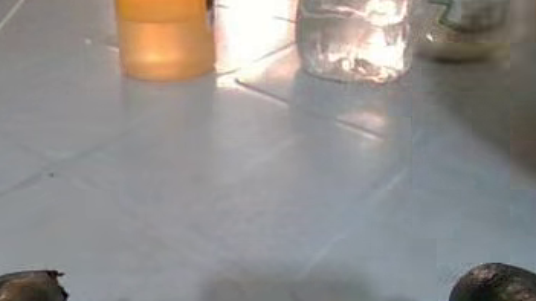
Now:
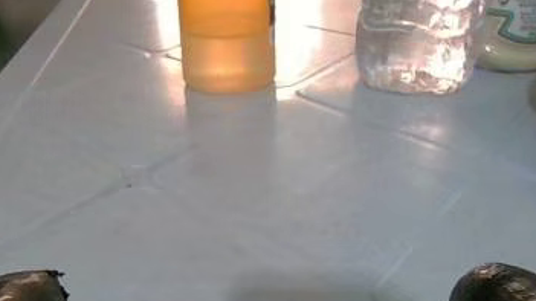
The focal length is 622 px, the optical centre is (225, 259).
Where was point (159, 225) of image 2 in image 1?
[78, 216]
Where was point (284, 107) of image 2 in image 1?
[222, 95]
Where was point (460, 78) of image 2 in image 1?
[400, 66]
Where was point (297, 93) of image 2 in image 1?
[235, 81]
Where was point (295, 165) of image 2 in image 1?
[227, 154]
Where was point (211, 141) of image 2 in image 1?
[143, 129]
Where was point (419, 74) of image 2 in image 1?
[358, 61]
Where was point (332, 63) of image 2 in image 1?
[274, 51]
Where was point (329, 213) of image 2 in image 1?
[255, 203]
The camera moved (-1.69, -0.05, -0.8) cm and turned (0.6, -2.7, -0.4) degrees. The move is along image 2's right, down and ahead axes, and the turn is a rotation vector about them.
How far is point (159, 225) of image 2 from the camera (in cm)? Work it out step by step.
Match in image 1: (78, 216)
Lens distortion: small
Without the rotation = (78, 216) rotated by (-0.6, 2.7, 0.4) degrees = (109, 222)
Disparity in x = 109 - 159 = -50 px
Pixels from centre = 109 - 225 = -116 px
Depth = (focal length · move right - pixels from centre · move ahead) / disparity = (622 · (-1.69) - (-116) · (-0.8)) / (-50) = (-1051.18 - 92.8) / (-50) = -1143.98 / (-50) = 22.9 cm
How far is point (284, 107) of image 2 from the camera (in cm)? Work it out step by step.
Match in image 1: (222, 95)
Lens distortion: small
Without the rotation = (222, 95) rotated by (-0.6, 2.7, 0.4) degrees = (252, 102)
Disparity in x = 252 - 284 = -32 px
Pixels from centre = 252 - 225 = 27 px
Depth = (focal length · move right - pixels from centre · move ahead) / disparity = (622 · (-1.69) - 27 · (-0.8)) / (-32) = (-1051.18 - (-21.6)) / (-32) = -1029.58 / (-32) = 32.2 cm
